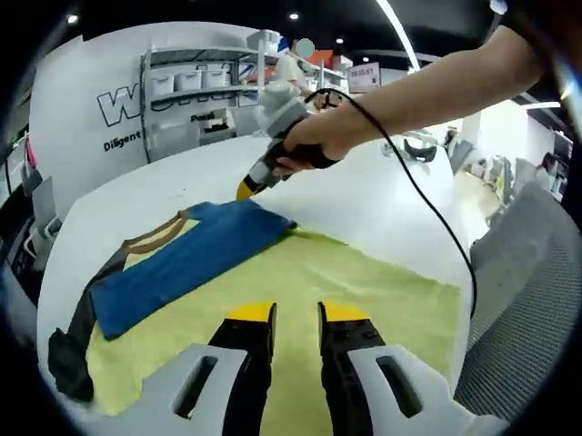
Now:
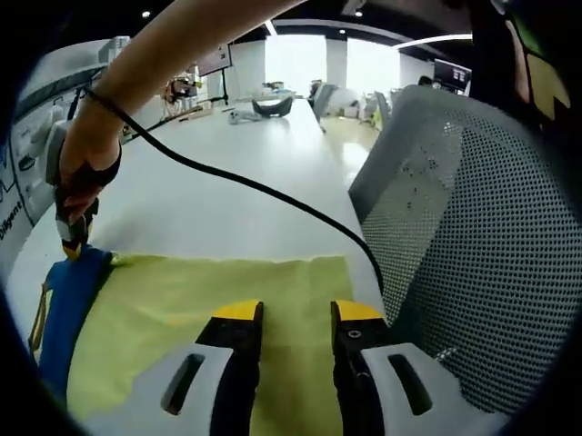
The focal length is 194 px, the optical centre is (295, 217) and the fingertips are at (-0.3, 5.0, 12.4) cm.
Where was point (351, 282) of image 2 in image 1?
[458, 309]
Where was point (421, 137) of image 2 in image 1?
[527, 230]
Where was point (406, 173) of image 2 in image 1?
[508, 253]
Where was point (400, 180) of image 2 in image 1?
[501, 258]
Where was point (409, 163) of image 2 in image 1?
[513, 245]
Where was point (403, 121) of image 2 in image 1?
[519, 209]
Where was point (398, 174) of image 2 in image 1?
[501, 253]
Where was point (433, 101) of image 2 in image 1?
[544, 204]
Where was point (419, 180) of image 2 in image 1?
[513, 261]
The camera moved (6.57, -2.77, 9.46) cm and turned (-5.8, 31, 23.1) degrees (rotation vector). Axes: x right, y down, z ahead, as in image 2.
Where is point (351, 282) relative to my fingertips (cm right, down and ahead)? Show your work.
Same point in image 1: (458, 309)
Lens distortion: noticeable, but triangulation still works here
With the camera's turn undone = (458, 309) rotated by (5.8, -31, -23.1) degrees = (338, 233)
Shift in y = 233 - 282 = -49 px
Pixels from centre = 233 - 217 = 16 px
Depth = (focal length * move down - pixels from centre * move ahead) / shift = (194 * (-2.77) - 16 * 9.46) / (-49) = (-537.38 - 151.36) / (-49) = -688.74 / (-49) = 14.1 cm
Right of the camera ≈ 4.3 cm
Down from the camera ≈ 5.0 cm
From the fingertips = (right, down, depth) - fingertips = (4.3, 5.0, 14.1) - (-0.3, 5.0, 12.4) = (4.6, 0.0, 1.7) cm
Would the fingertips close on that exact spot? no
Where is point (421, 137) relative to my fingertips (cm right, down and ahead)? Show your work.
Same point in image 1: (527, 230)
Lens distortion: too large to triangulate
Depth by eye ≈ 16.4 cm
Right of the camera ≈ 13.7 cm
Down from the camera ≈ -8.7 cm
From the fingertips = (right, down, depth) - fingertips = (13.7, -8.7, 16.4) - (-0.3, 5.0, 12.4) = (14.0, -13.7, 4.0) cm
Would the fingertips close on that exact spot? no
